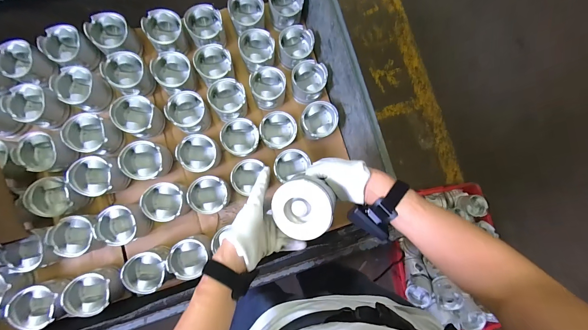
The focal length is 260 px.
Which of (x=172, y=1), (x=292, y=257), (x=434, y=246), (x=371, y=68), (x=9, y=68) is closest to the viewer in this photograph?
(x=434, y=246)

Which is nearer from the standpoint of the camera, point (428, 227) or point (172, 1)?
point (428, 227)

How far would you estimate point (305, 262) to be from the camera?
1.807ft

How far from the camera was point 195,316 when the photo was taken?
1.026 ft

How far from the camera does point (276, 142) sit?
2.225ft

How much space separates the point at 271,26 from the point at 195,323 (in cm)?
75.0

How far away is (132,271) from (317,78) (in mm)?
682

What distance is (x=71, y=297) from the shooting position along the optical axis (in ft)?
1.981

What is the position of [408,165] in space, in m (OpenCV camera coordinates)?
(0.564, 0.001, 1.289)

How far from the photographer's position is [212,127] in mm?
725

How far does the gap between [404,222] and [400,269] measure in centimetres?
86.2

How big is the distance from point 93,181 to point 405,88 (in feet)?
4.379

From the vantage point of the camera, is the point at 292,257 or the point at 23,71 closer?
the point at 292,257

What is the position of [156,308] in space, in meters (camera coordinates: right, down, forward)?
(-0.270, 0.282, 0.520)

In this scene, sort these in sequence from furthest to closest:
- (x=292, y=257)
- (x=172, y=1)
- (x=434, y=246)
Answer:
(x=172, y=1) > (x=292, y=257) > (x=434, y=246)

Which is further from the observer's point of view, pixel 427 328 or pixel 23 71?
pixel 23 71

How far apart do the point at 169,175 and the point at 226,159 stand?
0.502 ft

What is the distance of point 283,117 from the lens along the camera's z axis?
2.253ft

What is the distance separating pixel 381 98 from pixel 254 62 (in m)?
0.824

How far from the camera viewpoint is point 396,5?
1.388m

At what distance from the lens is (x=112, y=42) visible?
665 mm

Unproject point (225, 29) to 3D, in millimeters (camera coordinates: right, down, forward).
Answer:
(-194, -383, 747)

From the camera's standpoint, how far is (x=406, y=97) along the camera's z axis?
1.337 meters
